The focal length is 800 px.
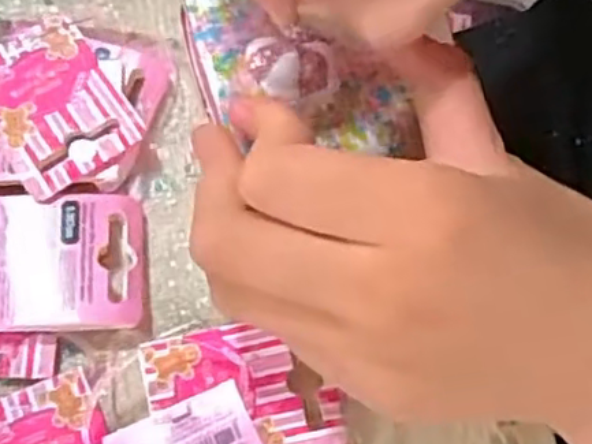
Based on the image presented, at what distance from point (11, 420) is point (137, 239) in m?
0.069

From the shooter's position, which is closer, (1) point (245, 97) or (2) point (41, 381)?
(1) point (245, 97)

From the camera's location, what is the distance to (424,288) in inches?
7.37

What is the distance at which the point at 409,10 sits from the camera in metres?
0.203

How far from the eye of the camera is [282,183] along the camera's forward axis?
7.56 inches

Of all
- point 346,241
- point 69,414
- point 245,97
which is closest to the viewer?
point 346,241

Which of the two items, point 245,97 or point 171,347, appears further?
point 171,347

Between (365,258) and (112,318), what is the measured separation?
0.320 feet

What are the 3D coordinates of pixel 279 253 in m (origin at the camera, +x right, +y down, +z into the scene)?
(-0.004, 0.008, 0.194)

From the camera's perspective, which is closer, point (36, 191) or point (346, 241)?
point (346, 241)

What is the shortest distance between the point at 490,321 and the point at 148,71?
0.154 m

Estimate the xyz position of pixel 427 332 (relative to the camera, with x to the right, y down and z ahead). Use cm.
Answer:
(3.1, 2.6, 19.3)

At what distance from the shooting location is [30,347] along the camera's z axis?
253 mm

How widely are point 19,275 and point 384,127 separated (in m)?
0.123

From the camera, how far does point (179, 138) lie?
0.283m

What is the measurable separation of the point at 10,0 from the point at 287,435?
0.189 meters

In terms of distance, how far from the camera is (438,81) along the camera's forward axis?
0.744 ft

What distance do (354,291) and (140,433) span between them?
0.095 m

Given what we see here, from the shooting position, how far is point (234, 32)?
241 millimetres

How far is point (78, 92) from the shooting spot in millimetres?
270

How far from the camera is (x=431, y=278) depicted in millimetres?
186

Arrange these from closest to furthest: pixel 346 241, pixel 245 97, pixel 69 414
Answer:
pixel 346 241
pixel 245 97
pixel 69 414

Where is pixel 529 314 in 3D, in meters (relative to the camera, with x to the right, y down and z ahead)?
(0.054, 0.022, 0.193)
